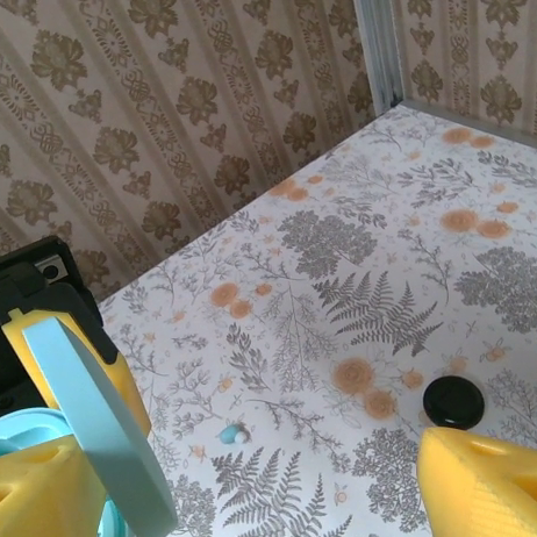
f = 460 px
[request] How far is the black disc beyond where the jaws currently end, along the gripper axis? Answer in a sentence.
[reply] Along where the gripper points, the separation between its tips and the black disc is 232 mm.
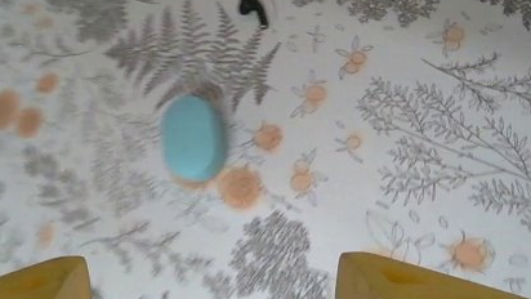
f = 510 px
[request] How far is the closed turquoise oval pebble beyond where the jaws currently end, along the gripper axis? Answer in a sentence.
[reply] Along where the gripper points, the separation between its tips and the closed turquoise oval pebble is 228 mm.
